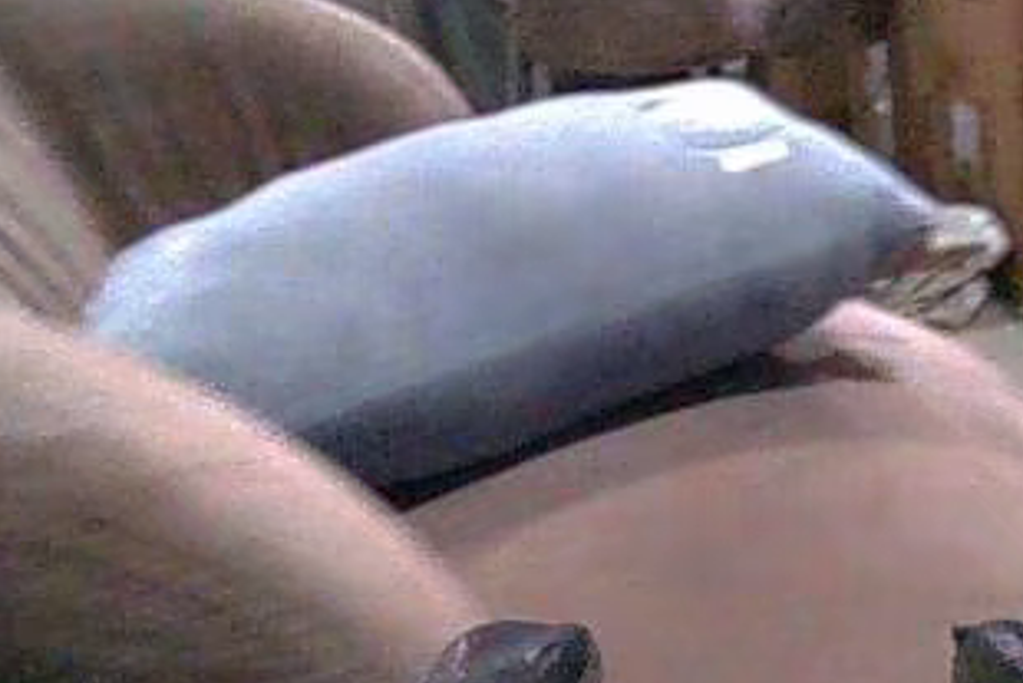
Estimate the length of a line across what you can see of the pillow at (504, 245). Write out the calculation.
True size ≈ 16.0 cm
Edges: (464, 123), (565, 427)
Size in pixels = √((565 - 464)² + (427 - 123)²) = 320 px
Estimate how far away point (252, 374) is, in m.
0.591
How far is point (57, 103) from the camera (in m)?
0.790
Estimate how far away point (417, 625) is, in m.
0.272
